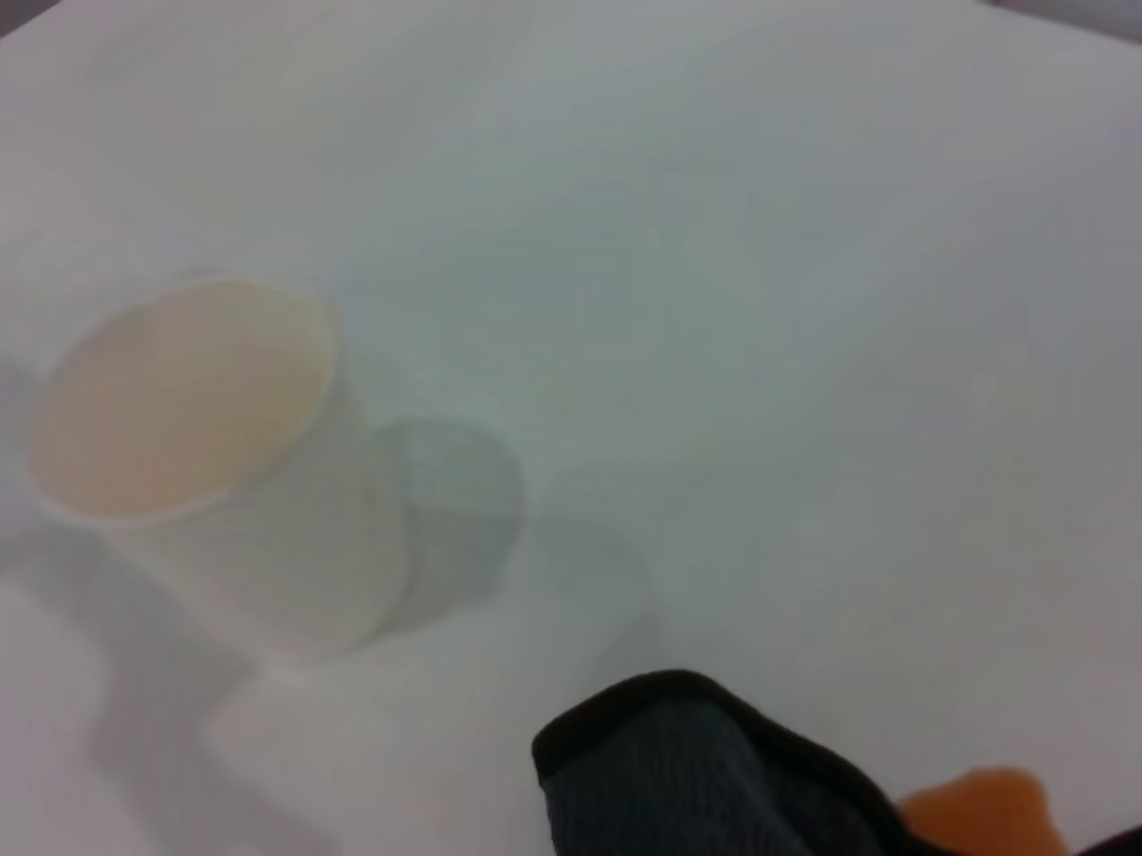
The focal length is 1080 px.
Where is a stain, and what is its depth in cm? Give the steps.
Pixel: (985, 814)
Endpoints: (900, 811), (1048, 811)
Size in the image = 1048 - 900 = 148 px
Actual size ~ 3.1 cm
Distance = focal length * actual size / size in the image = 1080 * 3.1 / 148 = 22.6 cm
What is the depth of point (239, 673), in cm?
30.2
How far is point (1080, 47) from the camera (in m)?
0.38
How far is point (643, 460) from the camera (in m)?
0.32
